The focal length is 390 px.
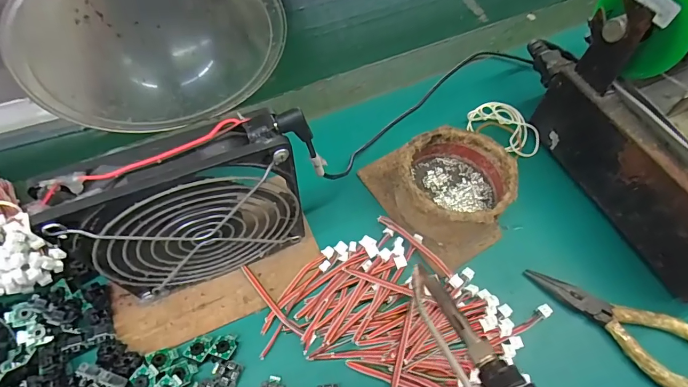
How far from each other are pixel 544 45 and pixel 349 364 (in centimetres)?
30.6

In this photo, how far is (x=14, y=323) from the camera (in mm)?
250

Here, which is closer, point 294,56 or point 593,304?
point 593,304

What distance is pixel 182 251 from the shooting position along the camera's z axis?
0.229 metres

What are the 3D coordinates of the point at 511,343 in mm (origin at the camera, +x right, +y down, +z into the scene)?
(111, 99, 258)

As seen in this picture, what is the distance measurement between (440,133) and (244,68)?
17.5 centimetres

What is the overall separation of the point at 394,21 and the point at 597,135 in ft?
0.809

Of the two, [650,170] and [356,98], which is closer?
[650,170]

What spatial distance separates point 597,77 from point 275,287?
276 millimetres

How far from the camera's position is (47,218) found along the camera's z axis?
16.8cm

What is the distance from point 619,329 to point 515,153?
6.03 inches

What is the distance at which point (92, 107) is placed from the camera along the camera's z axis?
295 millimetres

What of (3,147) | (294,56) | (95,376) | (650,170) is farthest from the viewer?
(294,56)

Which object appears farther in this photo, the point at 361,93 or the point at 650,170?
the point at 361,93

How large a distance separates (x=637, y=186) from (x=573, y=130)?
0.062m

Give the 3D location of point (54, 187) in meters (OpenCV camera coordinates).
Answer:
(-0.131, -0.003, 0.176)

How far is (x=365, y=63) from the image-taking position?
0.411m

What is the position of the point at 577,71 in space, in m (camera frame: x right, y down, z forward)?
(0.177, -0.092, 0.294)

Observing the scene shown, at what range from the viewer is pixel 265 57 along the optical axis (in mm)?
319

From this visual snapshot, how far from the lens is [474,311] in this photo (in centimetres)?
26.4

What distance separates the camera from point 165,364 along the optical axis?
9.51 inches

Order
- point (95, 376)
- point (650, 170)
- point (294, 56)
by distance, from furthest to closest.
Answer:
point (294, 56) → point (650, 170) → point (95, 376)

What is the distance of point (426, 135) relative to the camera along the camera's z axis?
304 mm
